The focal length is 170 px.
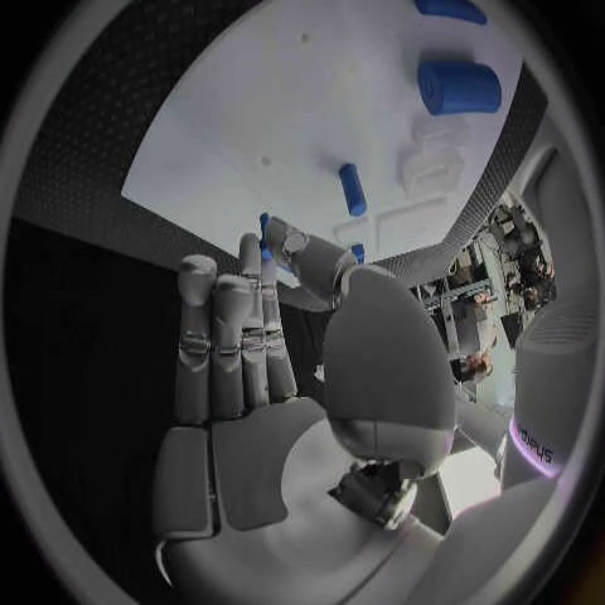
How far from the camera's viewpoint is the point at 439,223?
8.93 inches

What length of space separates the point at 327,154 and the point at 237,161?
0.079m

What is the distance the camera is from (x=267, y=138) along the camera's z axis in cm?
10.9

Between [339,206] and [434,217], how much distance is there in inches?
6.75

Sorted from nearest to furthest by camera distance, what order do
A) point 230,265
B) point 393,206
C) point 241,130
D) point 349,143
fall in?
point 241,130 < point 349,143 < point 393,206 < point 230,265

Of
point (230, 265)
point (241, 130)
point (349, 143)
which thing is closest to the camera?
point (241, 130)

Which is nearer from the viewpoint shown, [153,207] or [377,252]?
[153,207]

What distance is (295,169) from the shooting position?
0.462 feet

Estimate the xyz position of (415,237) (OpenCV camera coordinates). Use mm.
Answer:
(224, -98, 269)

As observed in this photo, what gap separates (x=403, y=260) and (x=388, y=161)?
302mm

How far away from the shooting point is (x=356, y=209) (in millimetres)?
125

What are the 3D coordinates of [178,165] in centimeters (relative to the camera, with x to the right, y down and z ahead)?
(-10.4, -9.5, 10.7)

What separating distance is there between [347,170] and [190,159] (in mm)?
137

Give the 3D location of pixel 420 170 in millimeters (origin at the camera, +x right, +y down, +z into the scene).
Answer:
(129, -111, 130)

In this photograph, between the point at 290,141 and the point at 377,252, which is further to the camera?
the point at 377,252

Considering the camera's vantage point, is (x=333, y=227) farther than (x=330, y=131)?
Yes

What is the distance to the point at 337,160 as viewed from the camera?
13.6 cm

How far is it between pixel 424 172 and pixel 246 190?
0.190 metres

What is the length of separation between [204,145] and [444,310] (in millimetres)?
1484

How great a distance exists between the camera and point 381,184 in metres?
0.163

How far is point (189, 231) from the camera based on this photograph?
187 millimetres

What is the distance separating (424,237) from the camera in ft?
0.895

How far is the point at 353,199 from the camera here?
0.410 feet
